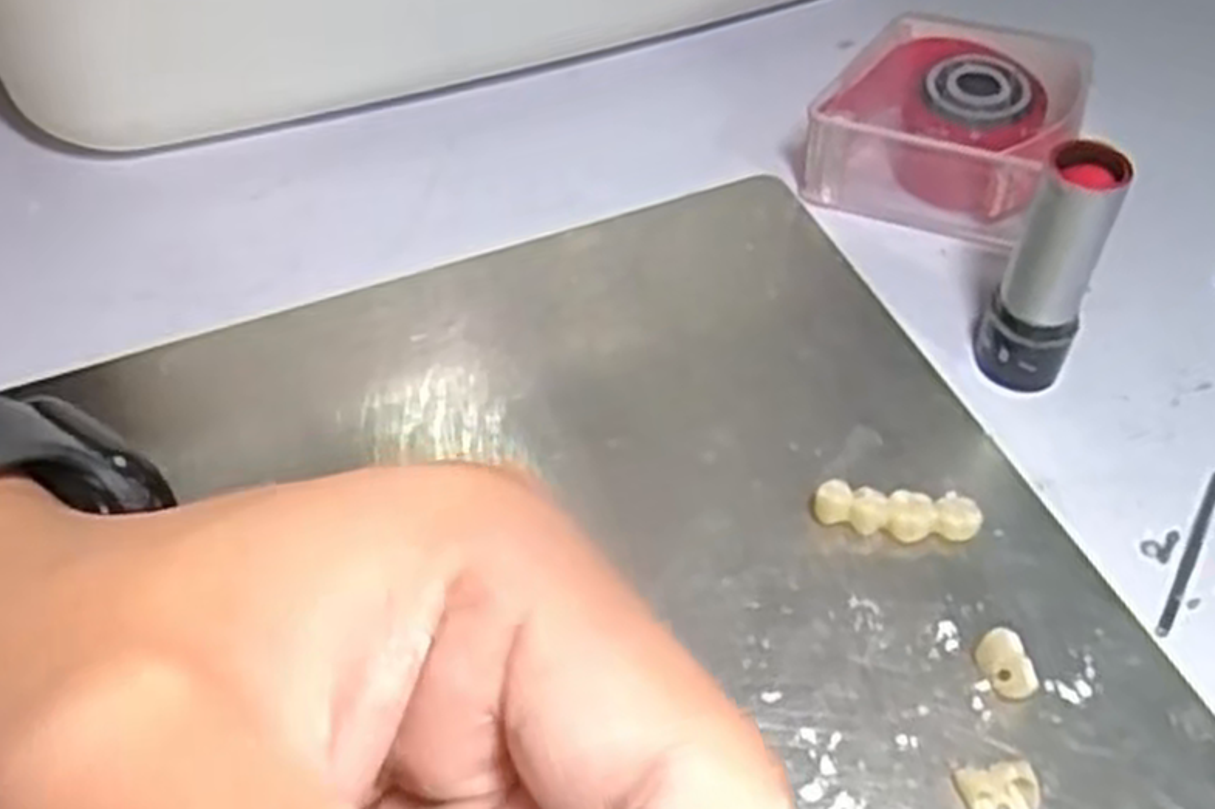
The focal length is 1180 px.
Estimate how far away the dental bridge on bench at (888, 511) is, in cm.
23.7
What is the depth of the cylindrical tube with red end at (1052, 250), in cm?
24.9
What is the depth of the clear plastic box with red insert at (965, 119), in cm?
30.5
